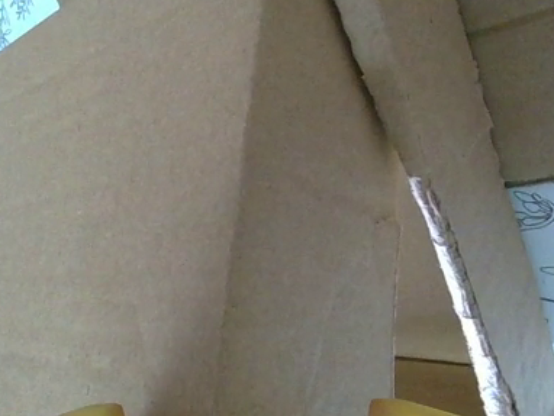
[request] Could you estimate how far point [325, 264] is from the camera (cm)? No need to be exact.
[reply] 11
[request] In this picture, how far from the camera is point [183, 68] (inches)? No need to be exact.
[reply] 5
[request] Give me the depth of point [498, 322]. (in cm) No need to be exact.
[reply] 15
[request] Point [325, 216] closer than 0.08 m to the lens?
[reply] no
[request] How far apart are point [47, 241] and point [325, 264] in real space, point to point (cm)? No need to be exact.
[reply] 7
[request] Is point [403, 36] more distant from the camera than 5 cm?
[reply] yes
